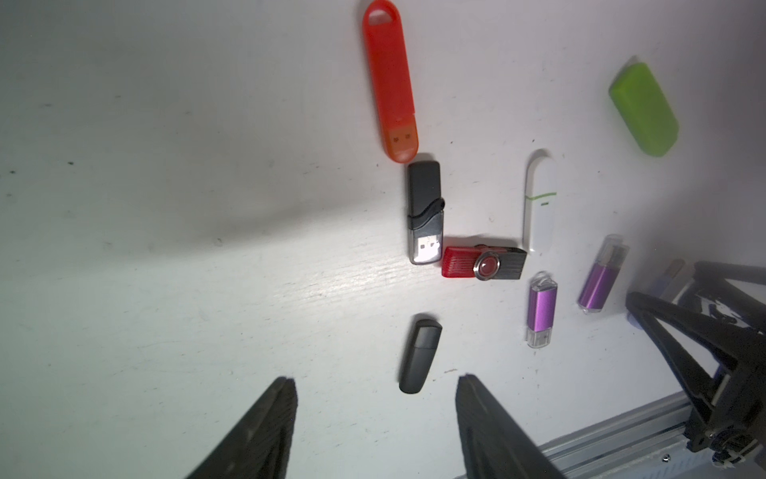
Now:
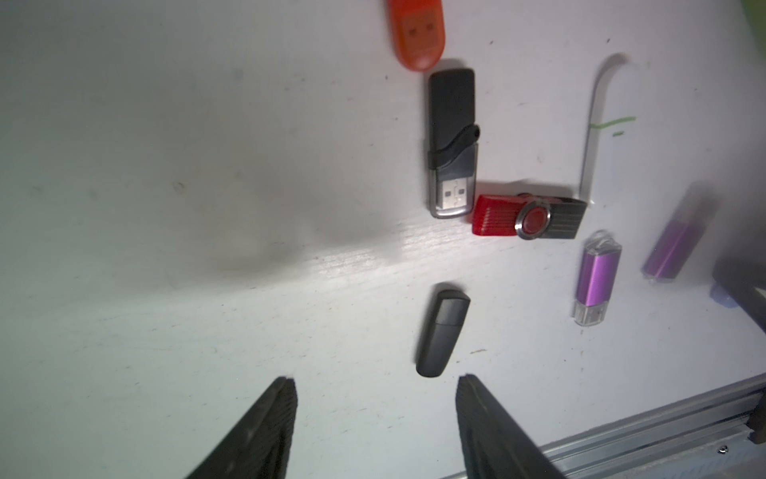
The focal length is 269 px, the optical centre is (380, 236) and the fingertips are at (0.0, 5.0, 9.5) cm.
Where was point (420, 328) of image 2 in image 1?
[402, 352]
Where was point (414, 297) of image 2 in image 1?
[397, 325]
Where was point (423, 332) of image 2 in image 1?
[404, 355]
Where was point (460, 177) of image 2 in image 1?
[431, 234]
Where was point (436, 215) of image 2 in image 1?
[414, 261]
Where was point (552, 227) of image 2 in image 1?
[501, 271]
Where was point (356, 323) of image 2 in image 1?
[349, 348]
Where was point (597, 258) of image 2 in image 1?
[539, 294]
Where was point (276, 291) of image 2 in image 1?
[286, 321]
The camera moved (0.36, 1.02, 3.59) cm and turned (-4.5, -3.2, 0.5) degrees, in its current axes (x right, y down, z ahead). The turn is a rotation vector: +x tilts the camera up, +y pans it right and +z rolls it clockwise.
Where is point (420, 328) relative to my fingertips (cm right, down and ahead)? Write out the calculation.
Same point in image 1: (402, 352)
Lens distortion: small
Without the rotation = (402, 352) rotated by (4.5, 3.2, -0.5) degrees = (417, 328)
Disparity in x = 417 - 420 = -3 px, too small to triangulate
Depth by eye ≈ 14.9 cm
Right of the camera ≈ 2.3 cm
Down from the camera ≈ 4.8 cm
From the fingertips = (right, down, depth) - fingertips = (2.3, 4.8, 14.9) - (0.0, 5.0, 9.5) = (2.3, -0.2, 5.4) cm
Between the fingers? no
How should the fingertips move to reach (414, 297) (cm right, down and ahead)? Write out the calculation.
Same point in image 1: (397, 325)
Lens distortion: small
Without the rotation = (397, 325) rotated by (4.5, 3.2, -0.5) degrees = (412, 302)
Disparity in y = 302 - 297 = 5 px, too small to triangulate
Depth by eye ≈ 14.1 cm
Right of the camera ≈ 1.8 cm
Down from the camera ≈ 3.0 cm
From the fingertips = (right, down, depth) - fingertips = (1.8, 3.0, 14.1) - (0.0, 5.0, 9.5) = (1.8, -2.0, 4.6) cm
Between the fingers? no
